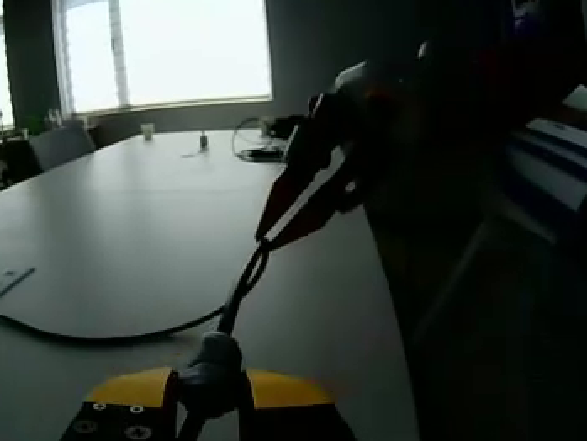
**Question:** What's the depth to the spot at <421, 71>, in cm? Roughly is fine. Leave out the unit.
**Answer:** 23

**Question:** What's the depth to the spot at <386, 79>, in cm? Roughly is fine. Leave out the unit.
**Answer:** 23

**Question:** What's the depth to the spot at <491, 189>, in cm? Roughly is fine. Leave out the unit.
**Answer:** 220

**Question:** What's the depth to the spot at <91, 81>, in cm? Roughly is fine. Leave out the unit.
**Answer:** 242

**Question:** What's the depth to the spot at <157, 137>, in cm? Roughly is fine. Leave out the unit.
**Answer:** 193

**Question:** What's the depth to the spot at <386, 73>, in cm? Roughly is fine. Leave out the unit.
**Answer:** 23

